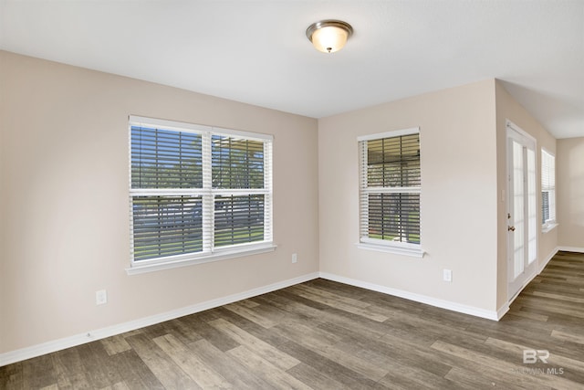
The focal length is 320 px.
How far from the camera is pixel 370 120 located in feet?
14.2

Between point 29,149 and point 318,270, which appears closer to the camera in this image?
point 29,149

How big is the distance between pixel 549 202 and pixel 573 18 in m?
5.79

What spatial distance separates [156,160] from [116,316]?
158 cm

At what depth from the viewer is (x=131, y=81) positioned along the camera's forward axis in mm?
3166

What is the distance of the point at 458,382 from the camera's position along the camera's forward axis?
2.22m

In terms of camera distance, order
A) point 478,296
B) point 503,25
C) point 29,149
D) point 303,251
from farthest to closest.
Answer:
point 303,251 → point 478,296 → point 29,149 → point 503,25

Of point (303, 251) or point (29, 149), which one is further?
point (303, 251)

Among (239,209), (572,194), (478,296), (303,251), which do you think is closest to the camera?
(478,296)

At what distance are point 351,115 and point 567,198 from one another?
5.88m

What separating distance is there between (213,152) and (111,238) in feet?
4.75

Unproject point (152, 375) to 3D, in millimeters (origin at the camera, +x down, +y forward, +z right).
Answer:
(1350, 2357, -1040)

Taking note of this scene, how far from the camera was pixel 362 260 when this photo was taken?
4465 millimetres

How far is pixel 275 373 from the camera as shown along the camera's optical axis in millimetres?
2379

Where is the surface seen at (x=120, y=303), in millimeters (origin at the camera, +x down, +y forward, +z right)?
(1054, 3062, -1661)

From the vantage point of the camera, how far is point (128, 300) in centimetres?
311

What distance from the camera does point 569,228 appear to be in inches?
274

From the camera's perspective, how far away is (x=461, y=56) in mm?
2709

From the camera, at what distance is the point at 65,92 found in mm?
2799

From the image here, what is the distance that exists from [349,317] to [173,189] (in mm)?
2346

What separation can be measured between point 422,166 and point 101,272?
12.0 feet

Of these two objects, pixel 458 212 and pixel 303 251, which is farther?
pixel 303 251

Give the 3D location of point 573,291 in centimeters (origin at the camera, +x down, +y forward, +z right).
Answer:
(128, 419, 374)
